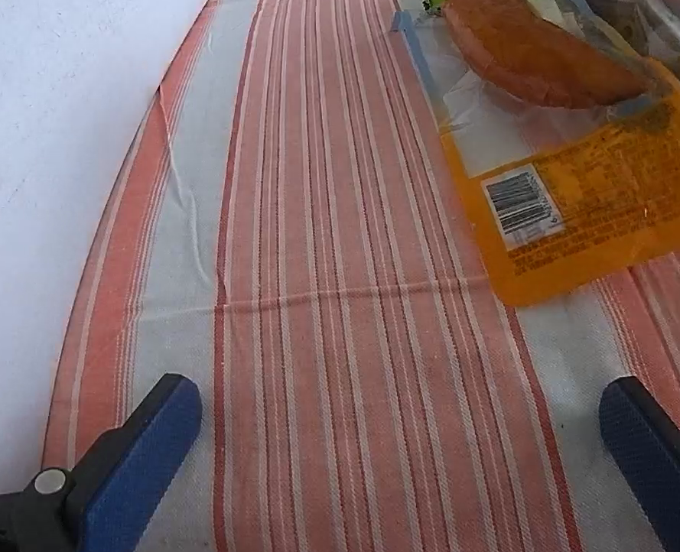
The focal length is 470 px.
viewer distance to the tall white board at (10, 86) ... 9 centimetres.
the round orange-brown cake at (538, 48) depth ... 15 centimetres.
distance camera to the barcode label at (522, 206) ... 13 centimetres.
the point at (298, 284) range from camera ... 14 centimetres.
